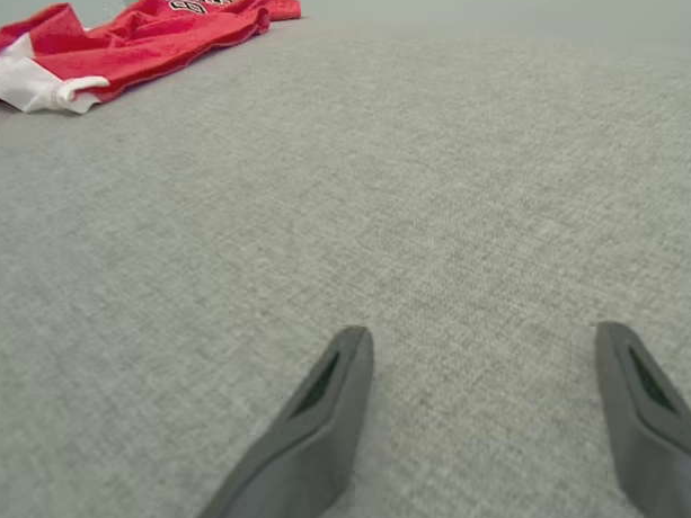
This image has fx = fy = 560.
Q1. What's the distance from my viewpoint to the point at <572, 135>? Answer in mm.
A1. I'd say 168 mm.

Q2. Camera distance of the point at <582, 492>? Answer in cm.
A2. It's 7.9 cm away.

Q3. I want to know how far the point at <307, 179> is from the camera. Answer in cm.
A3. I'd say 18.6 cm.

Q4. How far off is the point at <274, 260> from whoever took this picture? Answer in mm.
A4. It's 152 mm away.

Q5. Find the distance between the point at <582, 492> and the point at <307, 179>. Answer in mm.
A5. It's about 132 mm.

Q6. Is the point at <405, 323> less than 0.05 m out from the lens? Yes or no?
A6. No.

